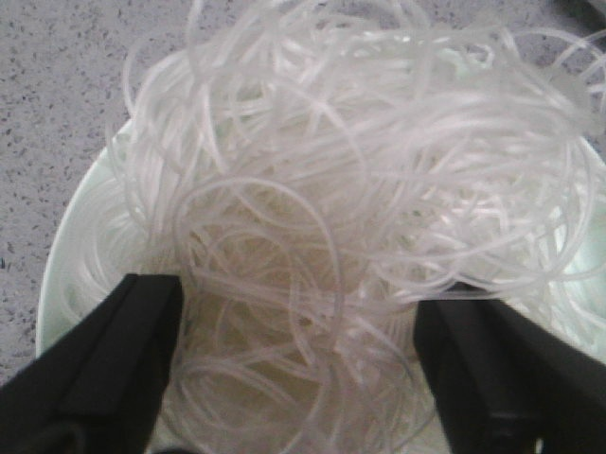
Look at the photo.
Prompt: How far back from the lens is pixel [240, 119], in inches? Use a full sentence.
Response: In this image, the depth of pixel [240, 119] is roughly 5.1 inches.

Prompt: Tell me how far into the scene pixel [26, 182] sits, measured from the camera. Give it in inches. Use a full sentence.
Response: The estimated depth of pixel [26, 182] from the camera is 7.0 inches.

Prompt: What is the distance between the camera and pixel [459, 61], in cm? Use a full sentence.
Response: The depth of pixel [459, 61] is 13.7 centimeters.

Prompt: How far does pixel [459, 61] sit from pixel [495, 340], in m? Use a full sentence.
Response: As the crow flies, pixel [495, 340] to pixel [459, 61] is 0.084 meters.

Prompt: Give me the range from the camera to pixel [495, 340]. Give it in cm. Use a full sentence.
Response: The distance between the lens and pixel [495, 340] is 9.0 centimeters.

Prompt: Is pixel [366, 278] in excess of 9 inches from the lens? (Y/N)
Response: N

